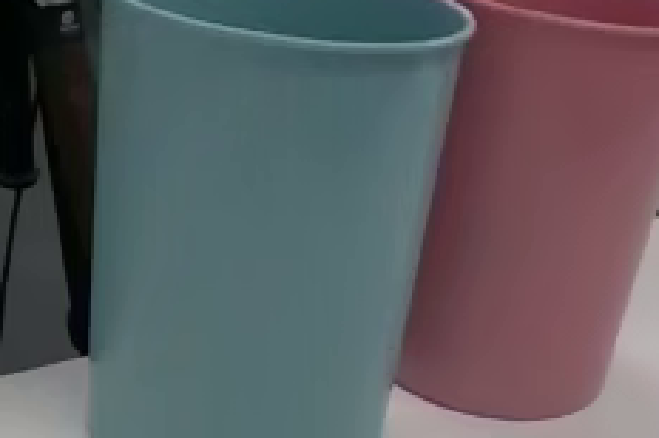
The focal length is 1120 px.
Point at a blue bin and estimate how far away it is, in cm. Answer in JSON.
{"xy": [262, 180], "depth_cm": 41.0}
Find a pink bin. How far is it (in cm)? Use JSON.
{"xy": [561, 135], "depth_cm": 51.4}
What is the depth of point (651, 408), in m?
0.63
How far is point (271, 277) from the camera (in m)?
0.43
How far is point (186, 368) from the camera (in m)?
0.46
